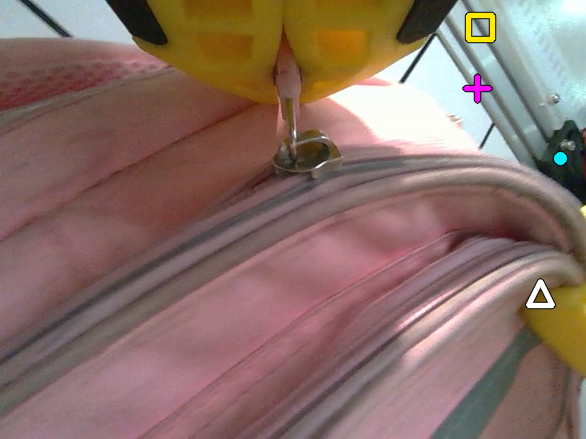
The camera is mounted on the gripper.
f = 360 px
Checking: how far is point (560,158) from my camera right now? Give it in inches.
14.2
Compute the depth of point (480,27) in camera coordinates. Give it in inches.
12.2
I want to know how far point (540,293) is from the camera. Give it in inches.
4.3
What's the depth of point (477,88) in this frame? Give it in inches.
12.1
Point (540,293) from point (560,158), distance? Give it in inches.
12.9
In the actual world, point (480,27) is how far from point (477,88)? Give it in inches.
2.1
